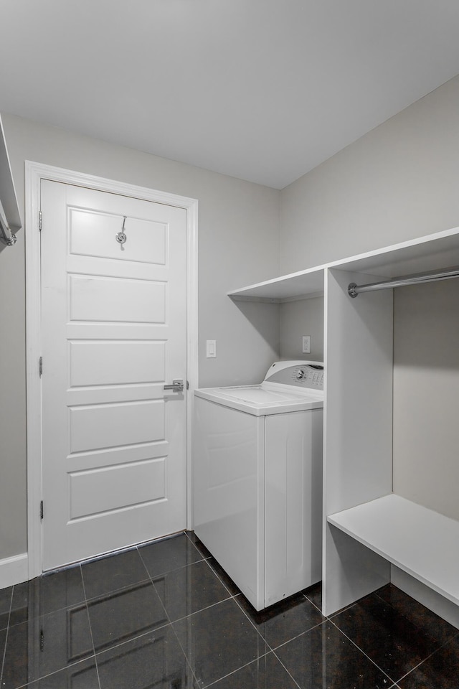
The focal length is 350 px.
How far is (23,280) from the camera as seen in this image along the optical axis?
1.85 meters

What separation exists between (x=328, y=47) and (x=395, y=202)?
76 centimetres

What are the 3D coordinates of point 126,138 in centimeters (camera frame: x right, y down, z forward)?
(-60, -119, 204)

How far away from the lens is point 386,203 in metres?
1.87

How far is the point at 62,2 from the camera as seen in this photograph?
1239 millimetres

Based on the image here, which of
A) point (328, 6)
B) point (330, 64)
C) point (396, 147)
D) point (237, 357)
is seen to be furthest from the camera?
point (237, 357)

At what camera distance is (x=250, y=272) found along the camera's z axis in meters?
2.58

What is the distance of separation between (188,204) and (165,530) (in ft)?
6.95

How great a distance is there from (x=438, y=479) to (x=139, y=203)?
221 cm

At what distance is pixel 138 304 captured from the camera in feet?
7.15

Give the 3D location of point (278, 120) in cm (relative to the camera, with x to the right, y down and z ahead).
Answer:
(26, -120, 189)

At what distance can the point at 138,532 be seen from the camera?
2.18 metres

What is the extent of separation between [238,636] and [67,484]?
1163mm

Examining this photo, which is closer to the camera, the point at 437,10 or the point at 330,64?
the point at 437,10

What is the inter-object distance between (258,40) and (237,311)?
1.49 metres

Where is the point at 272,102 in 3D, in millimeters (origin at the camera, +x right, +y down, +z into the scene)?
(213, -1206, 1758)

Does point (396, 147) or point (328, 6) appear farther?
point (396, 147)

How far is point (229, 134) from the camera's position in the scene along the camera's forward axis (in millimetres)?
2014

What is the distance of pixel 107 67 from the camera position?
1531 mm

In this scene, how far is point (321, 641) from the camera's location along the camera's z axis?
1479 mm

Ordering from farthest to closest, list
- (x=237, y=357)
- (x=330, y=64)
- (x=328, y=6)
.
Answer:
(x=237, y=357), (x=330, y=64), (x=328, y=6)

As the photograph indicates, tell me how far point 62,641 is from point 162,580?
51 centimetres
